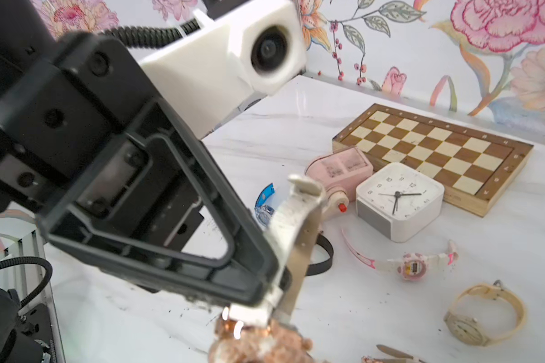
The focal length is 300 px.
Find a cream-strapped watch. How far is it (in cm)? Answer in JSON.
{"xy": [485, 315], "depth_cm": 31.9}
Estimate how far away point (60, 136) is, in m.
0.103
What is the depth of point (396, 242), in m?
0.404
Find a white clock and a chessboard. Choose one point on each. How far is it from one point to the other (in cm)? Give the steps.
White clock: at (400, 199), depth: about 40.6 cm
Chessboard: at (433, 152), depth: about 45.4 cm
Difference across the image: about 9.9 cm
Depth difference = 45.4 - 40.6 = 4.8 cm
Distance = sqrt(difference across the image^2 + depth difference^2) = sqrt(9.9^2 + 4.8^2) = 11.0 cm
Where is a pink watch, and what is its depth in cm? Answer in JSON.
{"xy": [410, 265], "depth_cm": 35.7}
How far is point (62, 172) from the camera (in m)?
0.108
